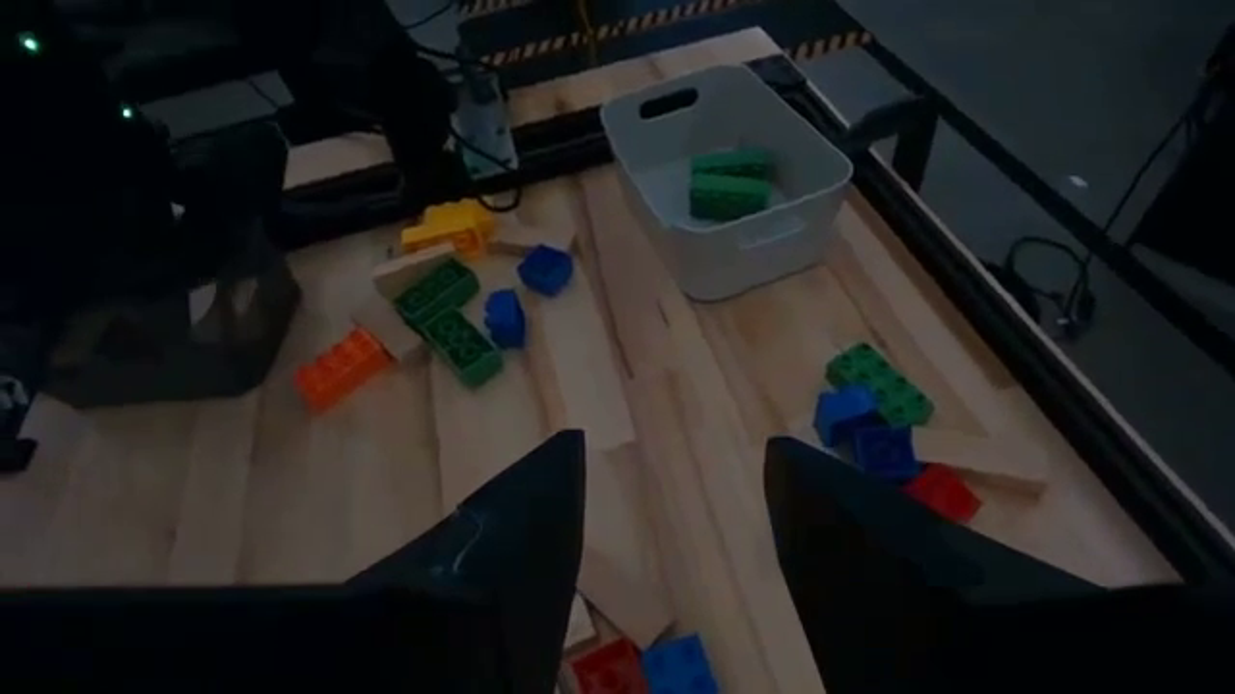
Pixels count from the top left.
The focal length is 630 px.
<question>Which is the more distant of the square blue block at 884,455 and the small blue brick at 504,311? Answer in a sentence.</question>
<answer>The small blue brick is the more distant one.</answer>
<question>Give your best guess for how wide the small blue block at 547,268 is. Round it. Tell me briefly.</question>
<answer>4cm wide.</answer>
<question>So how far away from us is the small blue block at 547,268 in this picture? Round it. Answer in a sentence.</question>
<answer>The camera is 51cm from the small blue block at 547,268.</answer>
<question>Distance from the small blue brick at 504,311 to the small blue block at 547,268? Round it. Tell me briefly.</question>
<answer>Close to 6cm.</answer>
